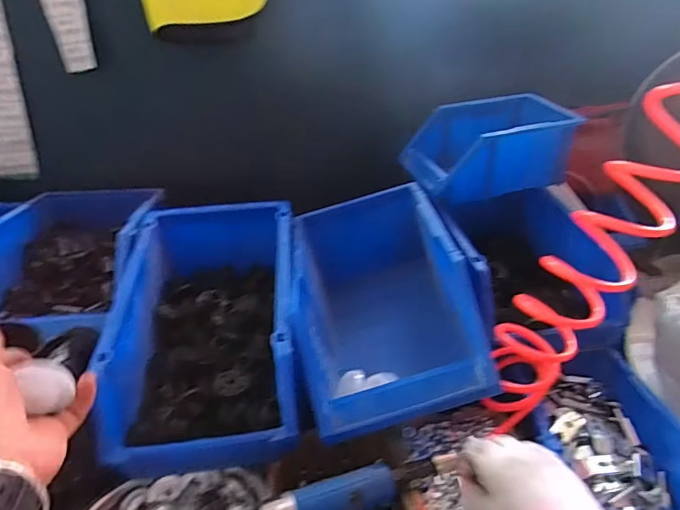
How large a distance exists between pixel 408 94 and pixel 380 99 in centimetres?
8.1

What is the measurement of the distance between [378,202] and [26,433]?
1.719 ft

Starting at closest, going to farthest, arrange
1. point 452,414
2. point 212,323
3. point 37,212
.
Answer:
1. point 452,414
2. point 212,323
3. point 37,212

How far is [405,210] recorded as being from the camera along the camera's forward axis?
0.73 m

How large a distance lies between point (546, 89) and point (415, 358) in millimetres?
914

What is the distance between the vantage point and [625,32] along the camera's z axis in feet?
3.50

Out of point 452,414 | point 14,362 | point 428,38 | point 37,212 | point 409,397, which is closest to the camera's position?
point 14,362

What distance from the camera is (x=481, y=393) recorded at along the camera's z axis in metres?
0.50

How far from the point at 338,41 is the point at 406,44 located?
0.19 metres

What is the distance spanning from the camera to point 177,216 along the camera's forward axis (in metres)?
0.71

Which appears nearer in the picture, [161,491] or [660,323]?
[161,491]

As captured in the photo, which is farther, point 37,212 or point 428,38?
point 428,38

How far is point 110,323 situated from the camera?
0.55m

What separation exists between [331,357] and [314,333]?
0.07 metres

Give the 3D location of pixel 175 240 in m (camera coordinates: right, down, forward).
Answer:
(-0.231, -0.020, 0.715)

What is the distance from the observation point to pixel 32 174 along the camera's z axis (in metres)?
0.89

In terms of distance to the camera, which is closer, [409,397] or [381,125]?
[409,397]

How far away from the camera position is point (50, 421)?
39.7cm

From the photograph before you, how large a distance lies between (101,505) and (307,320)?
26.9 cm

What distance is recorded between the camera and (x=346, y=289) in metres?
0.74

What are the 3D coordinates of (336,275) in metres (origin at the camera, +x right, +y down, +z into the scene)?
(-0.004, 0.031, 0.745)

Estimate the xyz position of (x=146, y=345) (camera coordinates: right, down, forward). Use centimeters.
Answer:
(-23.6, 11.1, 62.3)

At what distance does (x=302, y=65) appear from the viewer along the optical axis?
1227 millimetres
